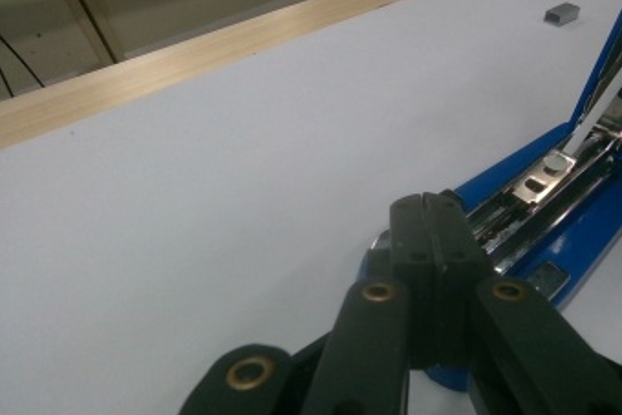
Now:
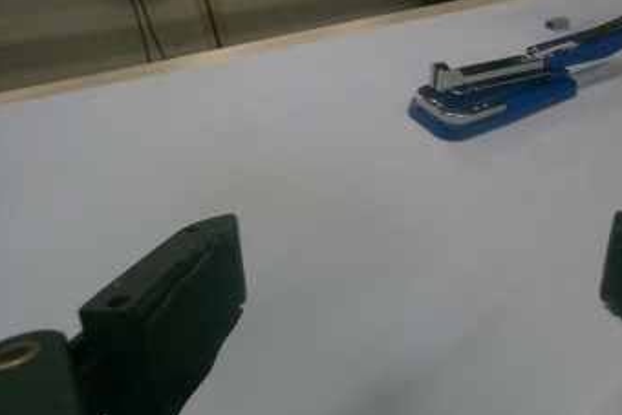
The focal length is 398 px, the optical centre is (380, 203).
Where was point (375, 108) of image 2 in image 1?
[290, 279]
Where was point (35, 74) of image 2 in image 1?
out of view
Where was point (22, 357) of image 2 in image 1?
on the gripper
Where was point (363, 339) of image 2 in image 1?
out of view
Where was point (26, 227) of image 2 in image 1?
out of view
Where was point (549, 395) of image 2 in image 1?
out of view
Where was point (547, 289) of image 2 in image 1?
out of view
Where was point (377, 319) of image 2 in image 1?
out of view
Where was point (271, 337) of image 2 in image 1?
out of view
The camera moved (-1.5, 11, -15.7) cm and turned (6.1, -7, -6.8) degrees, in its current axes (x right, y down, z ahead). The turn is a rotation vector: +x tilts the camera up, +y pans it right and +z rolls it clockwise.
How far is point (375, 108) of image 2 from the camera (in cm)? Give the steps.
Match in image 1: (290, 279)
Lens distortion: small
Without the rotation = (290, 279) rotated by (-6.1, 7, 6.8) degrees = (327, 313)
Parallax in y = 313 - 108 = 205 px
Pixels from centre = 313 - 203 = 110 px
Depth = (focal length * move down - pixels from centre * move ahead) / parallax = (398 * 11 - 110 * (-15.7)) / 205 = (4378 - (-1727)) / 205 = 6105 / 205 = 29.8 cm
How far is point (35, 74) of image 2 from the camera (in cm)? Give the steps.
Match in image 1: out of view, so can't triangulate
Estimated depth ~ 110.0 cm
